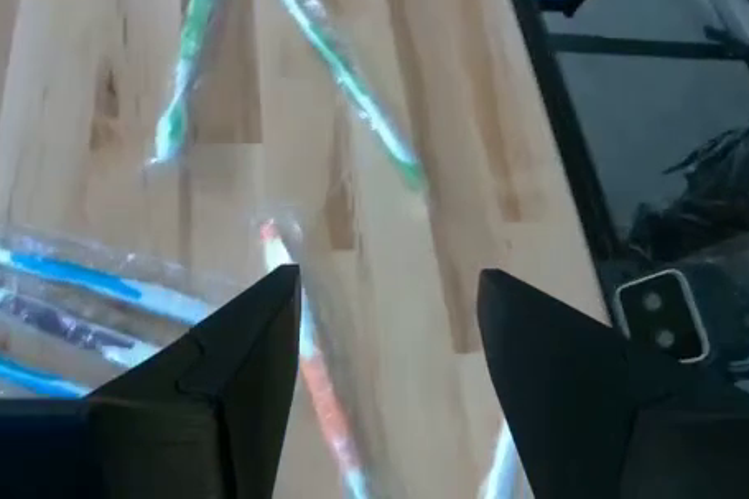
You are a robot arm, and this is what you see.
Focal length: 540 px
### Compared with the jaws, is the orange-accented wrapped toothbrush at <318, 384> on the left or the right?
Hmm, left.

### In gripper-forward terms, how far away is the orange-accented wrapped toothbrush at <318, 384> from the tips (centimeters)?
10.6 cm more.

